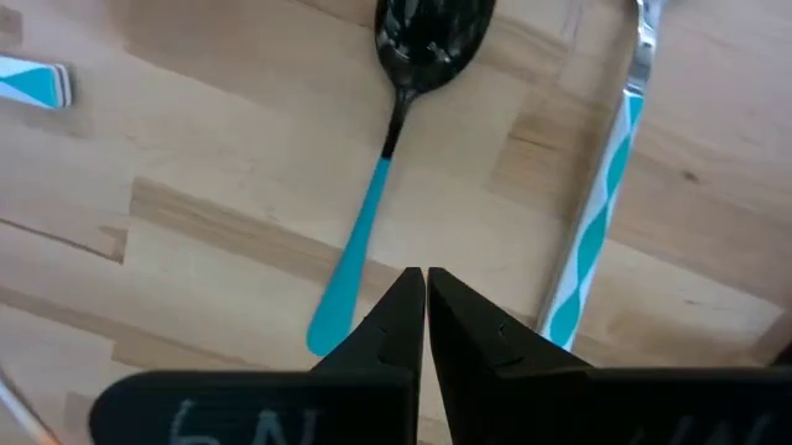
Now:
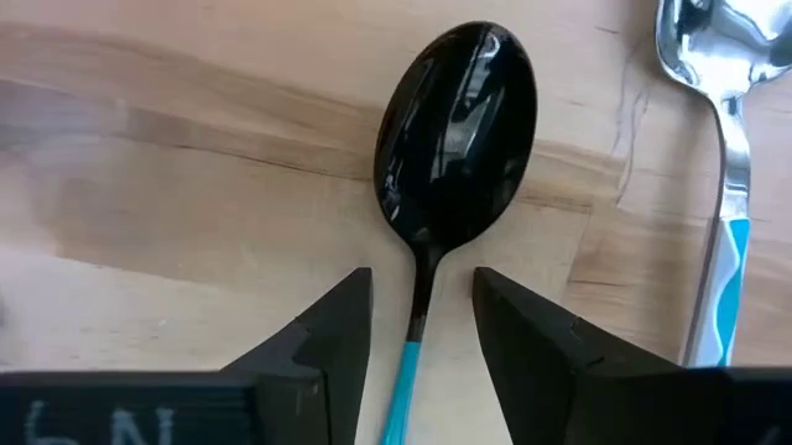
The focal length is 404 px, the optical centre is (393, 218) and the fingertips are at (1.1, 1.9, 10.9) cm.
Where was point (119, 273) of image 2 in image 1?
[172, 75]
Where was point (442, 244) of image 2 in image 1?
[417, 86]
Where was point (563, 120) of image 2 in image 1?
[528, 2]
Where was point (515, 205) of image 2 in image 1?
[478, 66]
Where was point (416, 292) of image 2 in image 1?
[392, 121]
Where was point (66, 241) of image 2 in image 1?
[132, 40]
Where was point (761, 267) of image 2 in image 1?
[649, 147]
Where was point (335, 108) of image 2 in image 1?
out of view
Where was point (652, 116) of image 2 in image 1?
[594, 11]
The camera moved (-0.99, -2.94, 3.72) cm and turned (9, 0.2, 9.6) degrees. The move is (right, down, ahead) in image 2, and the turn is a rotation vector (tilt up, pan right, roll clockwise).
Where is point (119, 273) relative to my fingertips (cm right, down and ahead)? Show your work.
Match in image 1: (172, 75)
Lens distortion: small
Without the rotation = (172, 75) rotated by (-9, -0.2, -9.6) degrees = (163, 180)
Parallax in y = 180 - 273 = -93 px
Pixels from centre = 180 - 218 = -38 px
Depth = (focal length * move down - pixels from centre * move ahead) / parallax = (404 * (-2.94) - (-38) * 3.72) / (-93) = (-1187.76 - (-141.36)) / (-93) = -1046.4 / (-93) = 11.3 cm
Right of the camera = (x - centre x) * depth / focal length = (119 - 393) * 11.3 / 404 = -7.7 cm
Down from the camera = (y - centre y) * depth / focal length = (273 - 218) * 11.3 / 404 = 1.5 cm
Offset = (right, down, depth) - fingertips = (-7.7, 1.5, 11.3) - (1.1, 1.9, 10.9) = (-8.8, -0.4, 0.4) cm
Between the fingers? no
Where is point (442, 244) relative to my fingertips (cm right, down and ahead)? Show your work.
Match in image 1: (417, 86)
Lens distortion: small
Without the rotation = (417, 86) rotated by (-9, -0.2, -9.6) degrees = (398, 151)
Parallax in y = 151 - 244 = -93 px
Pixels from centre = 151 - 218 = -67 px
Depth = (focal length * move down - pixels from centre * move ahead) / parallax = (404 * (-2.94) - (-67) * 3.72) / (-93) = (-1187.76 - (-249.24)) / (-93) = -938.52 / (-93) = 10.1 cm
Right of the camera = (x - centre x) * depth / focal length = (442 - 393) * 10.1 / 404 = 1.2 cm
Down from the camera = (y - centre y) * depth / focal length = (244 - 218) * 10.1 / 404 = 0.6 cm
Offset = (right, down, depth) - fingertips = (1.2, 0.6, 10.1) - (1.1, 1.9, 10.9) = (0.1, -1.3, -0.8) cm
Between the fingers? maybe
